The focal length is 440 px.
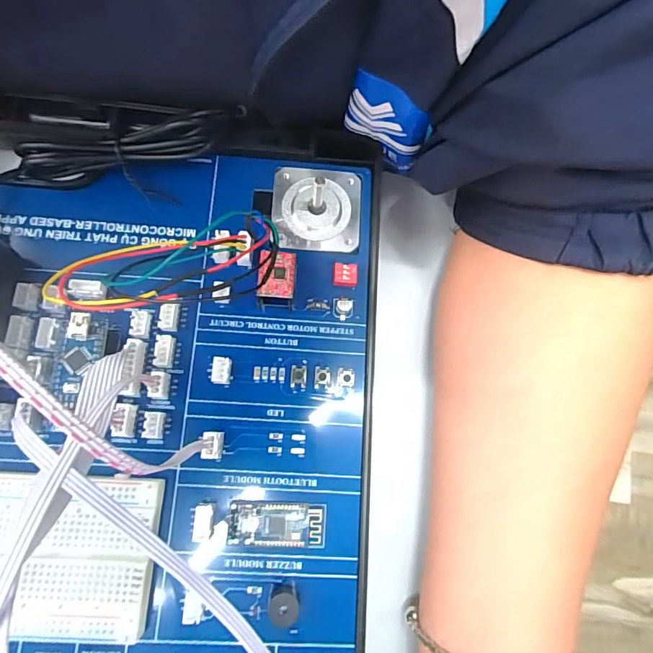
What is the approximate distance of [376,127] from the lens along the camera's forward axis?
0.207 m

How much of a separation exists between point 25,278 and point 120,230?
1.72 inches

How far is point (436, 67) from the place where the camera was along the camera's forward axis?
162 millimetres

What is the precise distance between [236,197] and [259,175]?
0.052 feet

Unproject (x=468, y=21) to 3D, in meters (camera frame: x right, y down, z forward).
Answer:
(0.046, -0.100, 0.145)

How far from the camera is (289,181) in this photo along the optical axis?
212 mm

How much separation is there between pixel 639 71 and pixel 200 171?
0.569 ft

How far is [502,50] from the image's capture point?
0.147m

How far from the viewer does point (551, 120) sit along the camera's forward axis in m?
0.147

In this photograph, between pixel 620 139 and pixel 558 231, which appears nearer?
pixel 620 139

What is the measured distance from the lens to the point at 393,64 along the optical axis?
0.170 meters

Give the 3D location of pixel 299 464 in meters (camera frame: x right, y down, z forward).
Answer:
(-0.011, 0.057, 0.184)

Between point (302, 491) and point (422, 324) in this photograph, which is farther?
point (422, 324)

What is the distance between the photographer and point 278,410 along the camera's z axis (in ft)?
0.620

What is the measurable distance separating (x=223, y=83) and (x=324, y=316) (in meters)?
0.114

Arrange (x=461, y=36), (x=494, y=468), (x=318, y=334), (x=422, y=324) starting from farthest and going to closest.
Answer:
(x=422, y=324), (x=318, y=334), (x=494, y=468), (x=461, y=36)

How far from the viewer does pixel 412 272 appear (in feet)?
0.817

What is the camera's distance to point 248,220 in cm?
20.7

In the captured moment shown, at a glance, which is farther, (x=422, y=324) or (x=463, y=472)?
(x=422, y=324)

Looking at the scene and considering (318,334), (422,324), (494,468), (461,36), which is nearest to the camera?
(461,36)

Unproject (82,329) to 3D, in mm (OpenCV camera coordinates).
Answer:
(-97, 1, 176)

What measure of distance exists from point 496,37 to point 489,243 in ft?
0.268

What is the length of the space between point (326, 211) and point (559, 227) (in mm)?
100
